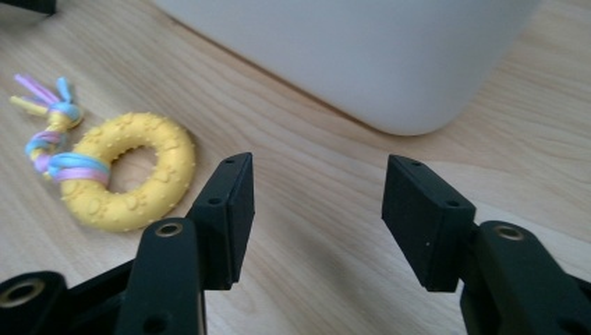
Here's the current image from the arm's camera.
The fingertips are 4.6 centimeters off the table.
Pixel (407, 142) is 0.0 centimeters above the table.
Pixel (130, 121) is 2.0 centimeters above the table.
